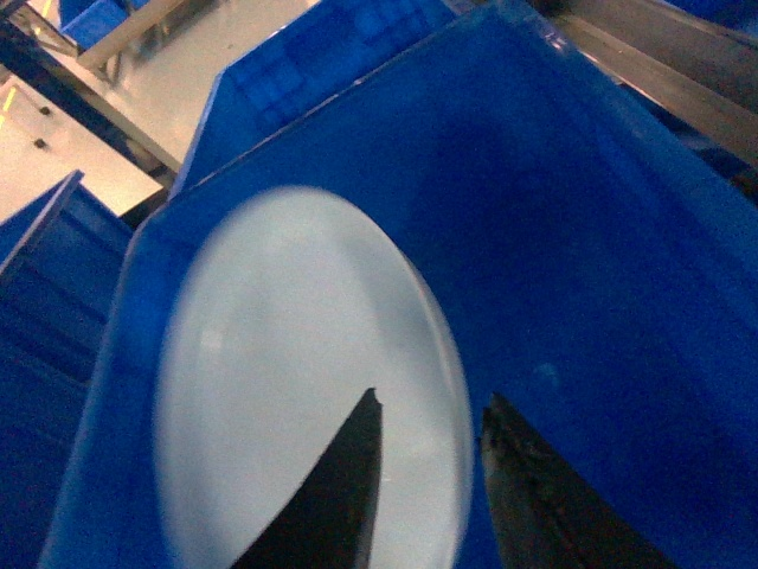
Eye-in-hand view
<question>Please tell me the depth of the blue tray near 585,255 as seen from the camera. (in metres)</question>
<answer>0.356</answer>
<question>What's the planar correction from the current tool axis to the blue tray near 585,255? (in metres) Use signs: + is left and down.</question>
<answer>[-0.136, 0.082]</answer>
